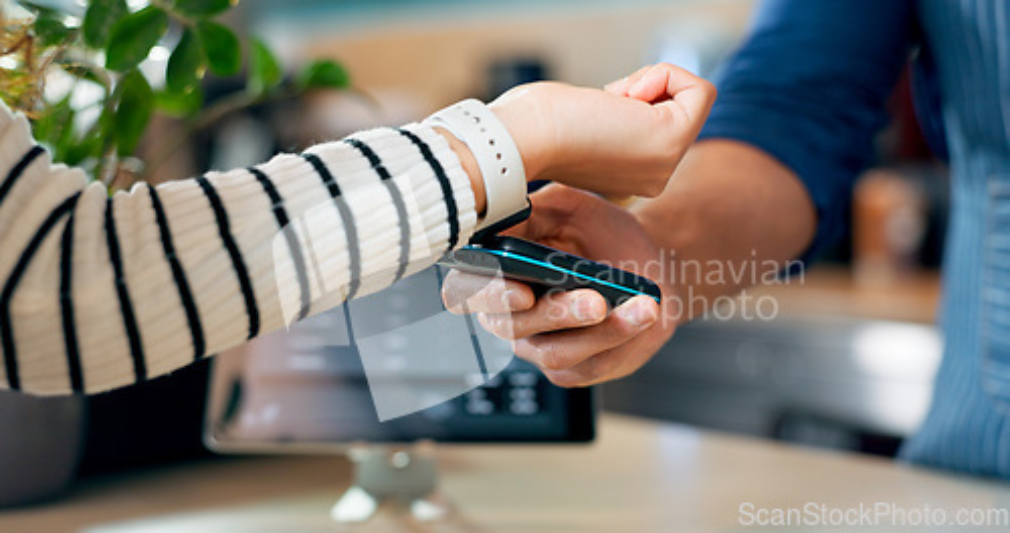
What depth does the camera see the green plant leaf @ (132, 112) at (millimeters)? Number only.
921

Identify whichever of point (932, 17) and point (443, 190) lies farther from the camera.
point (932, 17)

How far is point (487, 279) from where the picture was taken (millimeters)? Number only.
755

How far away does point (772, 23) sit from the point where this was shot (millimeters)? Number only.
1133

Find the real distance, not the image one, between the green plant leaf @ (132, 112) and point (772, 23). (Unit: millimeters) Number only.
476

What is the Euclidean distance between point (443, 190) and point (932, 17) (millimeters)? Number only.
552

